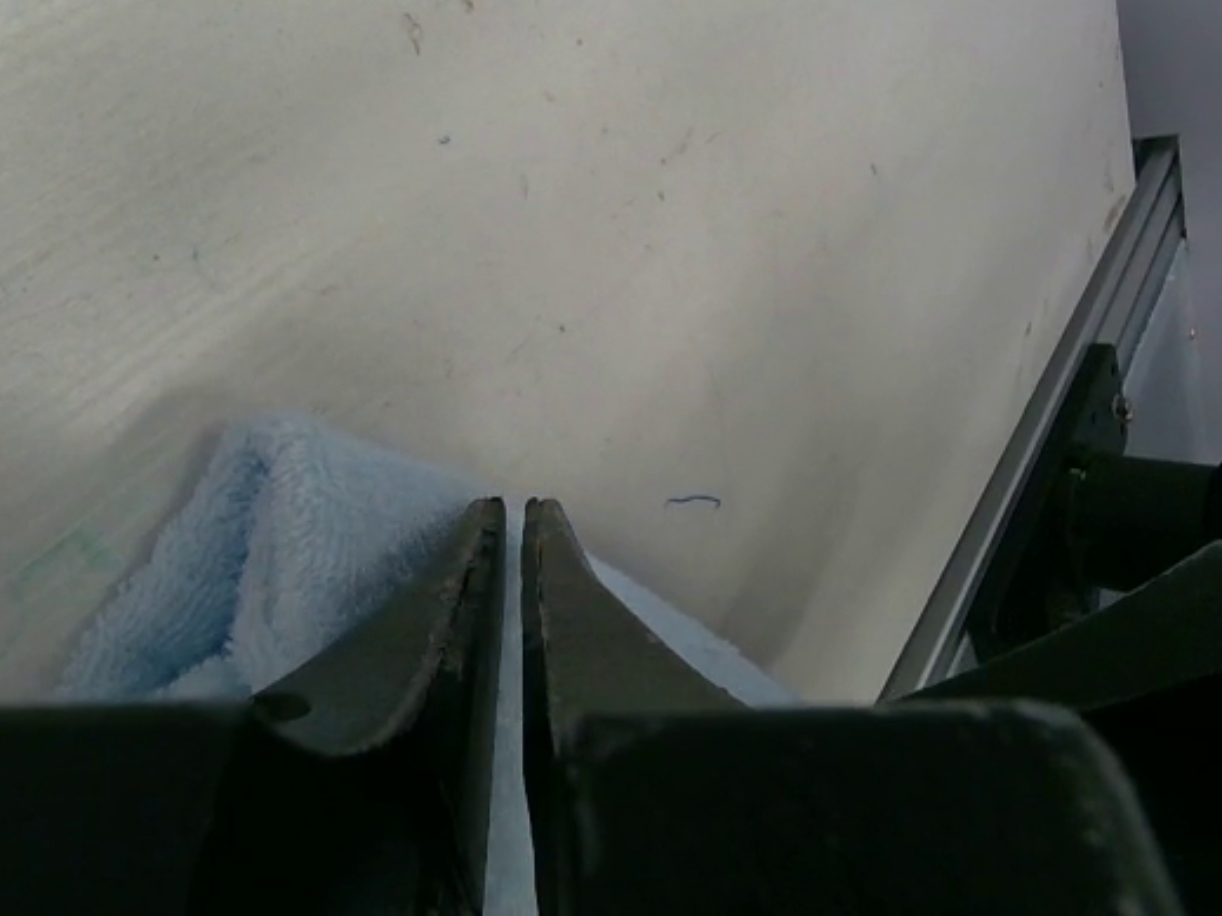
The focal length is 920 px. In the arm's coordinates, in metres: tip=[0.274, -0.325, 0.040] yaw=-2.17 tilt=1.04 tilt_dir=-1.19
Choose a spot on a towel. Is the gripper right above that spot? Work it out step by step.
Towel: pixel (304, 526)
Going straight down, the gripper lands at: (425, 489)
Offset right in the image: about -0.035 m
Offset up in the image: about 0.002 m
Image right, in the arm's axes = (cos(yaw), sin(yaw)) = (cos(-2.17), sin(-2.17)) = (-0.564, -0.826)
Image up, in the arm's axes = (-sin(yaw), cos(yaw)) = (0.826, -0.564)
Move = offset right * image right + offset up * image up = -0.035 * (-0.564, -0.826) + 0.002 * (0.826, -0.564) = (0.021, 0.028) m
Target = tip + move = (0.274, -0.325) + (0.021, 0.028) = (0.295, -0.297) m
Length of the move = sqrt(0.021^2 + 0.028^2) = 0.035 m
Lined up (within 0.02 m)? 0.035 >= 0.02, so no
